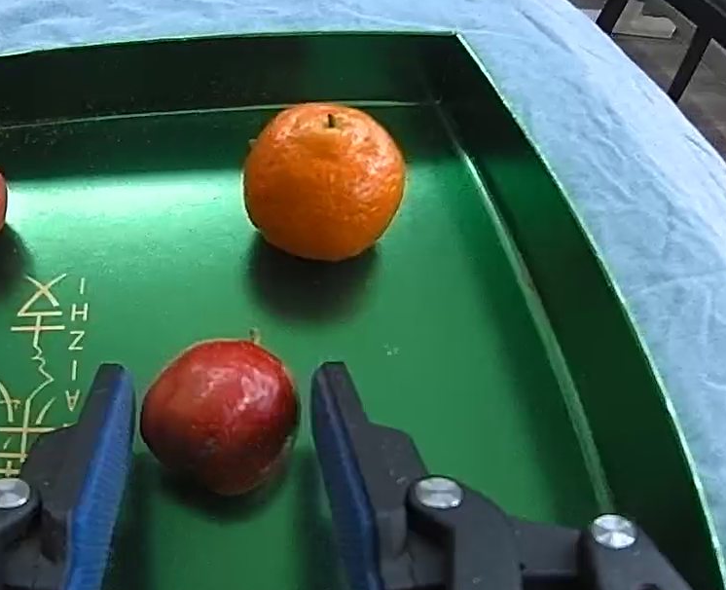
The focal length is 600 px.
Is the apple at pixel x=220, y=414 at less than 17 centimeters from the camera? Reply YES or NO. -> YES
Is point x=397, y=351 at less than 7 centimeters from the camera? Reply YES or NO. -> NO
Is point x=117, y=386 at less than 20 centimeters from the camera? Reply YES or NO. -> YES
